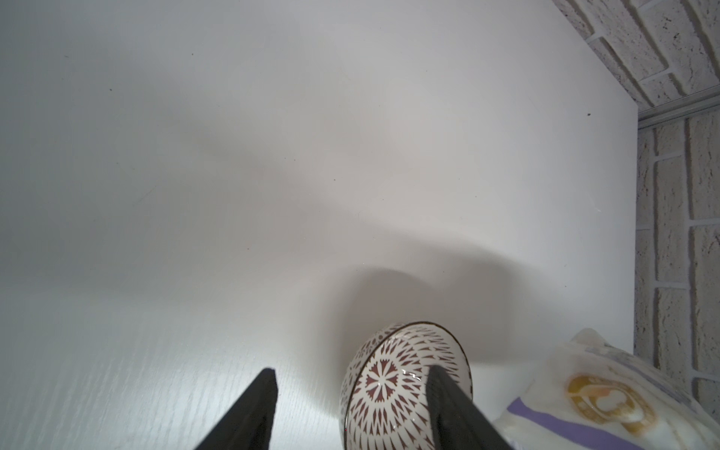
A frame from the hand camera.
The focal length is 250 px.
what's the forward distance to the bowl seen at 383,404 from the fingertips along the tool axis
0.060 metres.
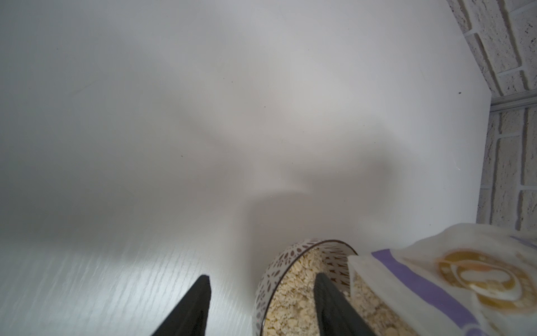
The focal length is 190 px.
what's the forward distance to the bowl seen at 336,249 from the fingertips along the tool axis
0.055 metres.
